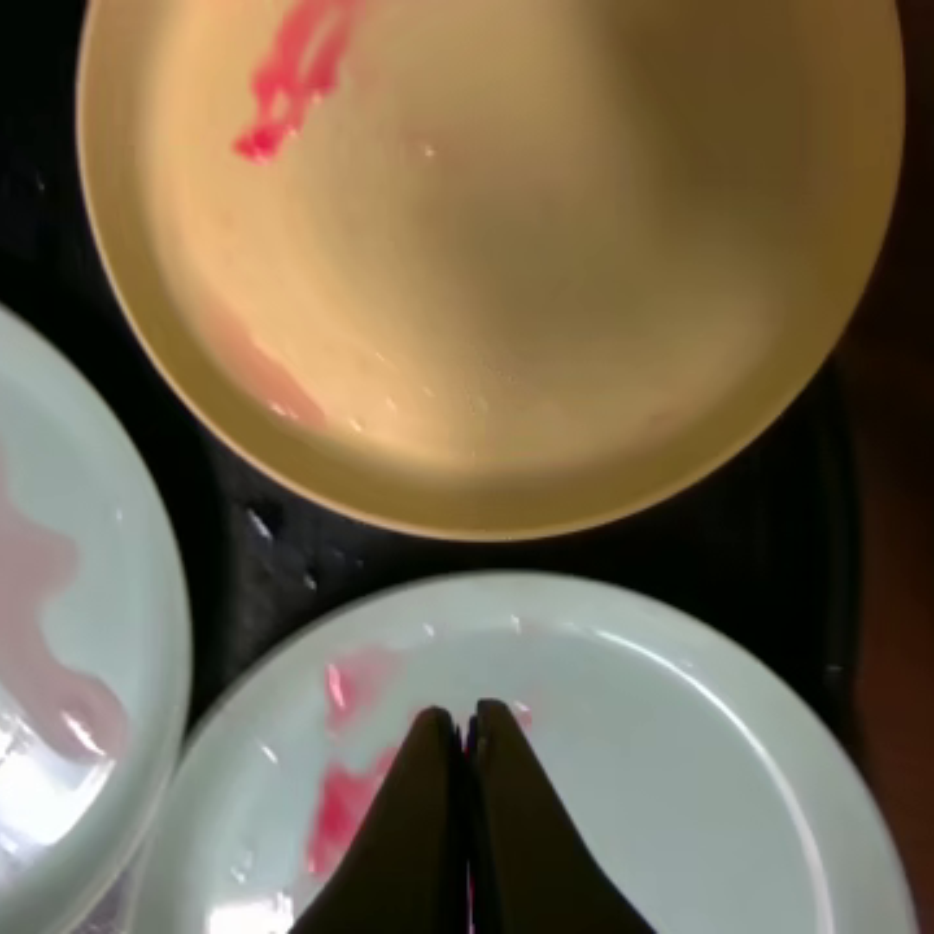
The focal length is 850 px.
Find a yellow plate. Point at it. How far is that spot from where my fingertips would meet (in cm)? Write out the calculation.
Where the fingertips would meet: at (439, 772), depth: about 9.5 cm
Yellow plate: at (491, 221), depth: about 20.0 cm
Ahead = object depth - fingertip depth = 20.0 - 9.5 = 10.5 cm
Right of the fingertips: about 1.2 cm
Down from the fingertips: about -9.2 cm
Straight-line distance = sqrt(ahead^2 + right^2 + down^2) = sqrt(10.5^2 + 1.2^2 + (-9.2)^2) = 14.0 cm
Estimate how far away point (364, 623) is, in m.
0.205
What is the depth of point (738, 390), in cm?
19.7
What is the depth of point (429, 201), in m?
0.200
